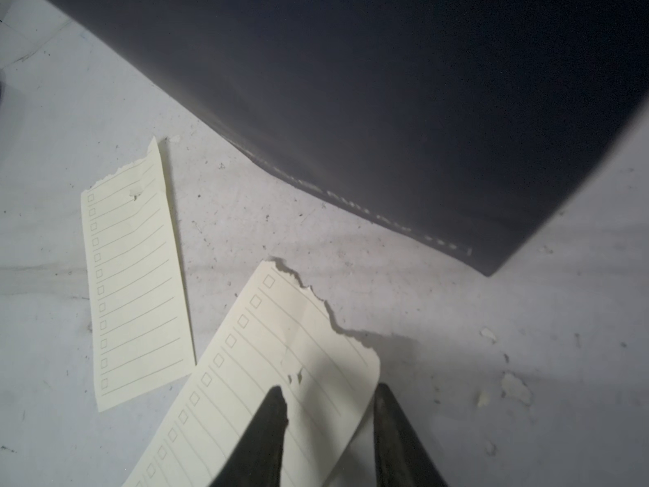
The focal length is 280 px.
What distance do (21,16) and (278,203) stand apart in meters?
0.49

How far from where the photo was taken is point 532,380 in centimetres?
8.2

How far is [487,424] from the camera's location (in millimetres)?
84

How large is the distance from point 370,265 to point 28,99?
388 mm

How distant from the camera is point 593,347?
0.257ft

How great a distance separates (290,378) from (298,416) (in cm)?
1.3

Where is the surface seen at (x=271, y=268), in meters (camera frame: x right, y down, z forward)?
(-0.024, 0.011, 0.126)

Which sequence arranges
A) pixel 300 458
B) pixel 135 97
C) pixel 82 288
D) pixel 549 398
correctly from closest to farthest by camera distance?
1. pixel 549 398
2. pixel 300 458
3. pixel 82 288
4. pixel 135 97

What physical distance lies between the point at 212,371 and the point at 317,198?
0.09 metres

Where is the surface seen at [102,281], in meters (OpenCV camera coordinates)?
(-0.136, 0.021, 0.171)

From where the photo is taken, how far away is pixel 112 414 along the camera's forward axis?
0.15m

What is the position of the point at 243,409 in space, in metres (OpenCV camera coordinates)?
(-0.034, 0.066, 0.118)

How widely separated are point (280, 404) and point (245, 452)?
0.02m

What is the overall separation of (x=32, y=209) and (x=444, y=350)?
316mm

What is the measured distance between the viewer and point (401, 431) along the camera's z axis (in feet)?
0.23

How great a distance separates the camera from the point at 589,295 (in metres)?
0.08

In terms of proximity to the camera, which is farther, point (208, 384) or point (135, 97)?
point (135, 97)

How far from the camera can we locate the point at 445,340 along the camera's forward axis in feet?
0.31

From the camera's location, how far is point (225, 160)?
0.15m

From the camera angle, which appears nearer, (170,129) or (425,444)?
(425,444)

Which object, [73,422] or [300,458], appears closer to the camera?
[300,458]

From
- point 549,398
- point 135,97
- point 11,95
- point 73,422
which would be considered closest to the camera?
point 549,398

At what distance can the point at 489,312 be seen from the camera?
9.0 cm
